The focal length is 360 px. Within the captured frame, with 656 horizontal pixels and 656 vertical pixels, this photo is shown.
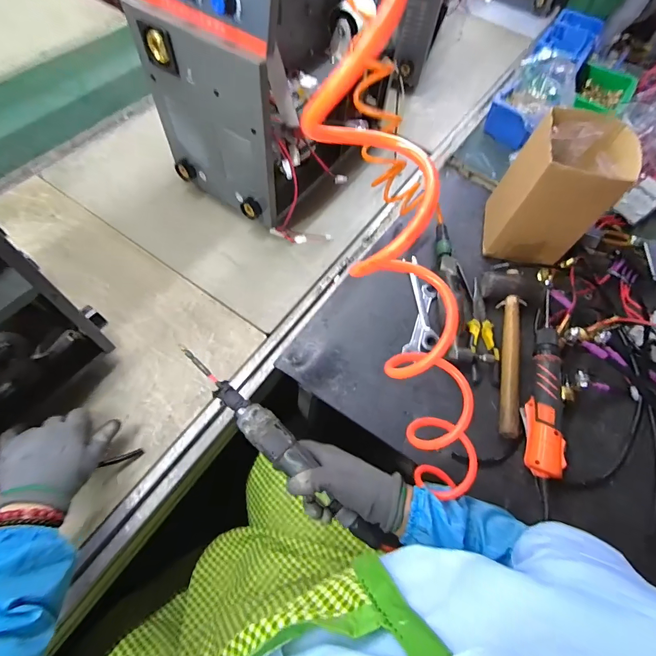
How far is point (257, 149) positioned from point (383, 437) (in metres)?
0.483

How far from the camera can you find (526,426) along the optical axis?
21.61 inches

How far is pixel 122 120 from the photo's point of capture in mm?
855

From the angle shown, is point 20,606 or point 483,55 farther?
point 483,55

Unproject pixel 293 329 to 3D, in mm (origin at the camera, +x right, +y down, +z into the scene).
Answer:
(-60, 2, 632)

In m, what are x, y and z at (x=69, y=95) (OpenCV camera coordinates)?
(-0.677, -0.611, 0.957)

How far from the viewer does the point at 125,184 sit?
0.758m

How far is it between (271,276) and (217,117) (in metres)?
0.268

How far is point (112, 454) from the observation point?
0.512 m

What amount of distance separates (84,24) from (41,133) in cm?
63.9

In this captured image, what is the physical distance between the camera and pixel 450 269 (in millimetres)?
655

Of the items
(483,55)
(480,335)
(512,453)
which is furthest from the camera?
(483,55)

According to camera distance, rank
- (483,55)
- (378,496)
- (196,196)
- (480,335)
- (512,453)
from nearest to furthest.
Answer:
(378,496) < (512,453) < (480,335) < (196,196) < (483,55)

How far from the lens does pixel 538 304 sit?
629 millimetres

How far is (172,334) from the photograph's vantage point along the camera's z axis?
24.00 inches

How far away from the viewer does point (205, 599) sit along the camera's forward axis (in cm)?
57.5

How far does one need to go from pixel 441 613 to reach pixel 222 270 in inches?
23.64

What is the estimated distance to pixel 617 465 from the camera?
546 mm

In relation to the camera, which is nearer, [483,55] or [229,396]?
[229,396]

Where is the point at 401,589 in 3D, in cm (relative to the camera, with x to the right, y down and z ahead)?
(5.5, 19.5, 27.2)

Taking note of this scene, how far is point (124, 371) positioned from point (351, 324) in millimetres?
377

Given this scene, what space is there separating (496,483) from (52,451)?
581 millimetres

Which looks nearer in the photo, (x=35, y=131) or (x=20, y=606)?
(x=20, y=606)
